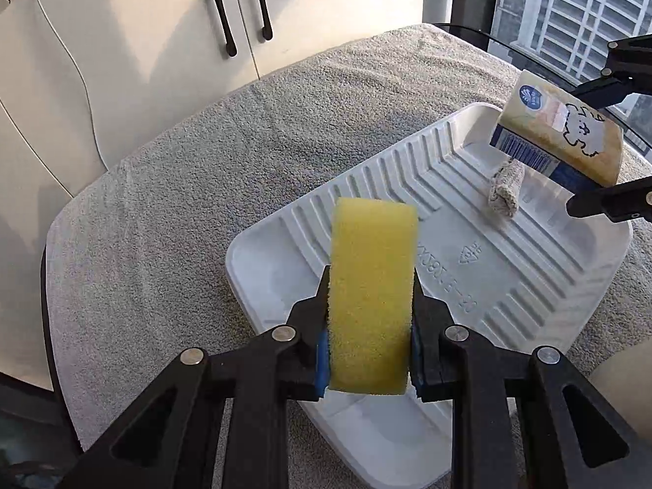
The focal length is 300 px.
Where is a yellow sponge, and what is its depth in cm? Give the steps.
Position in the image: (373, 293)
Edges: (327, 295), (412, 303)
Size in the image = √((412 − 327)² + (303 − 295)²) = 85 px
Real size ≈ 2.6 cm
Depth = focal length × real size / size in the image = 300 × 2.6 / 85 = 9.2 cm
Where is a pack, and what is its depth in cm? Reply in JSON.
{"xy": [558, 130], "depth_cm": 13.6}
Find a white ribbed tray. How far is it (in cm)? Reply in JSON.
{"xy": [518, 278], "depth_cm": 19.8}
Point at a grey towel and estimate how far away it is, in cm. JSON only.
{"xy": [223, 159], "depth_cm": 26.8}
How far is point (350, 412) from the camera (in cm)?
14.6
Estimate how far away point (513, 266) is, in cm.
20.3
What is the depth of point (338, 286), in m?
0.091
